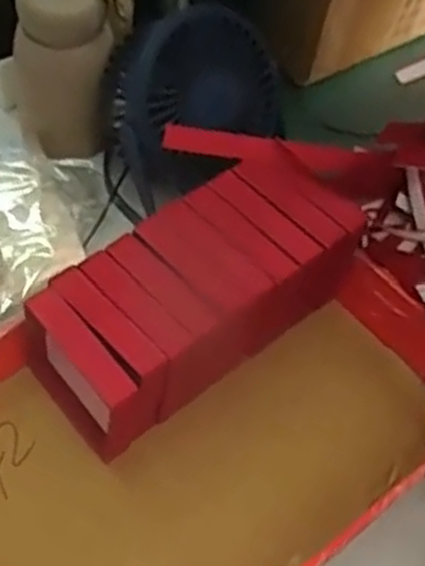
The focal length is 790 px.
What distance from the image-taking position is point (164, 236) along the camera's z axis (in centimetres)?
53.2

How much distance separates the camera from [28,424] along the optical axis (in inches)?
21.02

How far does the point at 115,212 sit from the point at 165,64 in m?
0.122

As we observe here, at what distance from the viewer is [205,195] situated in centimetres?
55.5

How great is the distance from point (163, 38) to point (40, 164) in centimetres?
14.4

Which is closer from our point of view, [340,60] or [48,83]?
[48,83]

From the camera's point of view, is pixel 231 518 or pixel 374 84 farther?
pixel 374 84

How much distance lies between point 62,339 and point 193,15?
270mm

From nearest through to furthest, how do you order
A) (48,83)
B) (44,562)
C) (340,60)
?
(44,562) < (48,83) < (340,60)

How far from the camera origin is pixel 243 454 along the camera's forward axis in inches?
21.66

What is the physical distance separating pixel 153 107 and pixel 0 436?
0.847 ft

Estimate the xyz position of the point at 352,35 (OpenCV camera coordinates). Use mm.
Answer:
(126, -225, 779)

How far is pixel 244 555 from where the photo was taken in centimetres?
51.5

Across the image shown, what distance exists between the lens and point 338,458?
0.566m

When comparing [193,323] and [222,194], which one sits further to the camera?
[222,194]

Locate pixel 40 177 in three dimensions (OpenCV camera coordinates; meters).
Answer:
(-0.139, -0.084, 0.642)

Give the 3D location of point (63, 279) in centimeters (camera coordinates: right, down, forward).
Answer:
(-9.4, -0.2, 49.5)

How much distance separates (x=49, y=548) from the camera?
48.9 centimetres

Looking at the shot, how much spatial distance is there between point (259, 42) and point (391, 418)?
0.988 feet

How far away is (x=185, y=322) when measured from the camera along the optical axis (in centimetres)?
50.4

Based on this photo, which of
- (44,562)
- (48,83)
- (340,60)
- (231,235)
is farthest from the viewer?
(340,60)

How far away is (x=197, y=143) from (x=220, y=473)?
0.233m

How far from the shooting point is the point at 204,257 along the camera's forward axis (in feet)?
1.739
